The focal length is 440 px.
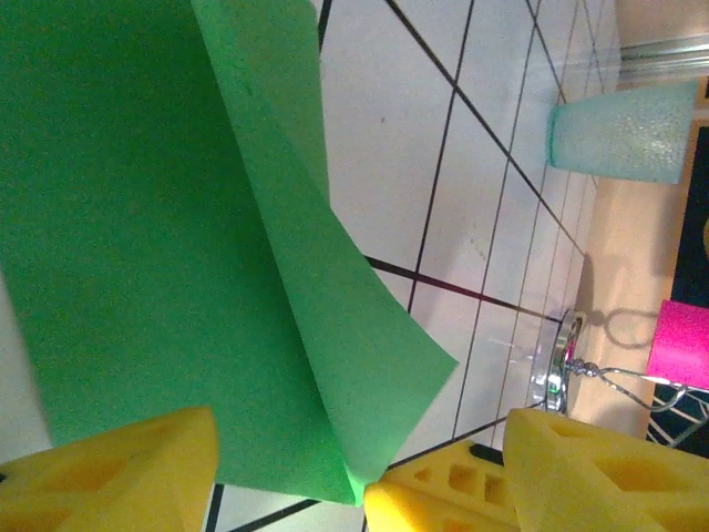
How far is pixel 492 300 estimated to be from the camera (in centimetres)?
32.1

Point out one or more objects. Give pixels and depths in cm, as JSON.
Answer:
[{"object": "cup", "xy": [620, 128], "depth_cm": 33.3}, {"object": "green paper", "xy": [165, 222], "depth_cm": 10.9}]

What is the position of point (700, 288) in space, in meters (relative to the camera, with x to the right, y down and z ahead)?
(0.485, 0.028, 0.604)

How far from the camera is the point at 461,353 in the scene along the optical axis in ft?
0.940

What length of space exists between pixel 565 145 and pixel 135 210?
0.360 metres

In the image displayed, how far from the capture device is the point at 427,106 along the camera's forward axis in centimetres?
20.5

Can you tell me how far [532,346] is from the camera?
44.6 centimetres

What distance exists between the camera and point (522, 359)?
1.381ft

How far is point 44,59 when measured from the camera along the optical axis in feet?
0.276

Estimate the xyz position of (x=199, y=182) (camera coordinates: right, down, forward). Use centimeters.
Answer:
(-4.0, -2.3, 11.5)

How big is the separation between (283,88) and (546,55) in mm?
295

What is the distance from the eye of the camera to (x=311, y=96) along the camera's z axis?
0.143 m

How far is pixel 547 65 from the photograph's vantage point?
1.146 ft

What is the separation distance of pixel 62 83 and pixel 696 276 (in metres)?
0.752

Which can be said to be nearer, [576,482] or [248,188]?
[576,482]

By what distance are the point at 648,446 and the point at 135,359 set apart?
0.358 feet

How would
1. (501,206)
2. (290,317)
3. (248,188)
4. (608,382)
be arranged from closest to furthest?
(248,188)
(290,317)
(501,206)
(608,382)

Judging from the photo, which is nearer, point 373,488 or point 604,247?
point 373,488
